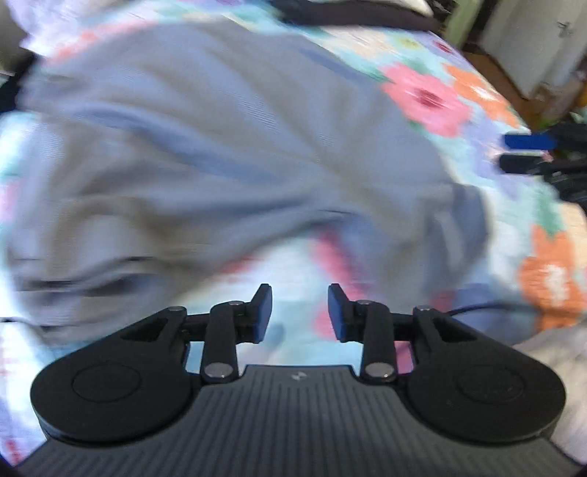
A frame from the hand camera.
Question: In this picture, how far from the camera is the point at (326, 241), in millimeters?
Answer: 238 millimeters

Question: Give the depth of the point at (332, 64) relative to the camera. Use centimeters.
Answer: 34.1 centimeters

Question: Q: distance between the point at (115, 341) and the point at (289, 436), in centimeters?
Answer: 5.5 centimeters

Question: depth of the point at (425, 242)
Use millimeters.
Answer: 233 millimeters

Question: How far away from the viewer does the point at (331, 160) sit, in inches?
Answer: 10.4 inches

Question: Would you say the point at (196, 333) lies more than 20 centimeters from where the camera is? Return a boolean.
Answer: false

